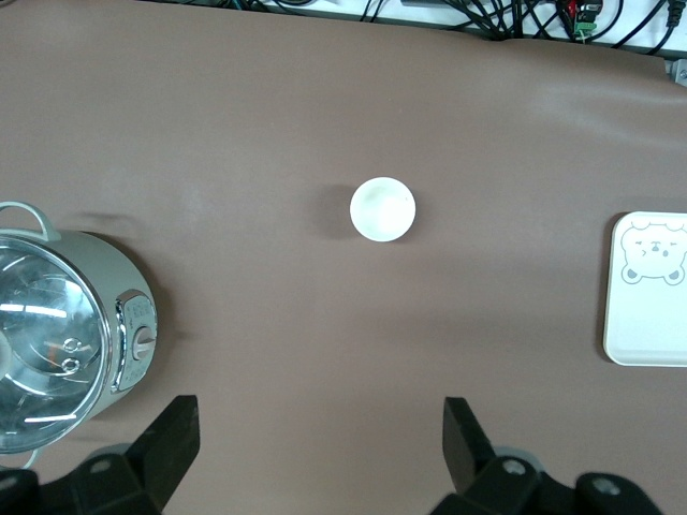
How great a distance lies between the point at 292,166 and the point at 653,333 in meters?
0.569

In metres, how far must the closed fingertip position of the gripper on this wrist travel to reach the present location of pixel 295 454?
0.489

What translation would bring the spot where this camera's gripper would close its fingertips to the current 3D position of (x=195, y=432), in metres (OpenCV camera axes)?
(-0.045, 0.000, -0.013)

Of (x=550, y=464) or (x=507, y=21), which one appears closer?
(x=507, y=21)

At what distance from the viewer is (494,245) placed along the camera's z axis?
588 mm

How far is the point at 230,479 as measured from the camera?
59.8 cm

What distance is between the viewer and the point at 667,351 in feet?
1.962

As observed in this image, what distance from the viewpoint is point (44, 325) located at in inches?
20.39

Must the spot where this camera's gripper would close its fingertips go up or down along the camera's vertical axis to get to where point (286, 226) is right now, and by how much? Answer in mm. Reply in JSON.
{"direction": "up", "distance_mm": 111}

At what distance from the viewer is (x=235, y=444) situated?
23.45 inches

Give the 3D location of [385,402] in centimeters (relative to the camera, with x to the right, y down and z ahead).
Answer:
(5.6, 20.2, 59.7)

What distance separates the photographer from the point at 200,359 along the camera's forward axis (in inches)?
23.13

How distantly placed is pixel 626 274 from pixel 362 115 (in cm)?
43.8

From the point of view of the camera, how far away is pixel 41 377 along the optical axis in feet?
1.710

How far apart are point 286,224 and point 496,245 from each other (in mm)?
298

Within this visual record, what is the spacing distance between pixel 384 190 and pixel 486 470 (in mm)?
419

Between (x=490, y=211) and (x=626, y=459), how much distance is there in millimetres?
422

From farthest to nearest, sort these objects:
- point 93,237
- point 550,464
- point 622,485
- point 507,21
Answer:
point 550,464, point 507,21, point 93,237, point 622,485

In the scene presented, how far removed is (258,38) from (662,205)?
616 millimetres

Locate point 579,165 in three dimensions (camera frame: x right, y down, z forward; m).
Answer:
(0.328, -0.136, 0.584)

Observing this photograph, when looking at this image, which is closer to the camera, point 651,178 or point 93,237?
point 93,237

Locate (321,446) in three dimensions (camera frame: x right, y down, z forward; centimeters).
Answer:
(-3.7, 26.7, 59.9)

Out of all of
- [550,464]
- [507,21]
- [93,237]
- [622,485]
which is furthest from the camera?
[550,464]

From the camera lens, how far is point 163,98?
563 mm

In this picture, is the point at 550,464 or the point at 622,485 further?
the point at 550,464

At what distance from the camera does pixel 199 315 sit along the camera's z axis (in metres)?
0.584

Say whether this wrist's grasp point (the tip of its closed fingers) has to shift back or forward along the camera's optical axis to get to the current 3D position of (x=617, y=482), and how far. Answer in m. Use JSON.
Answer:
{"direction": "back", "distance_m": 0.070}
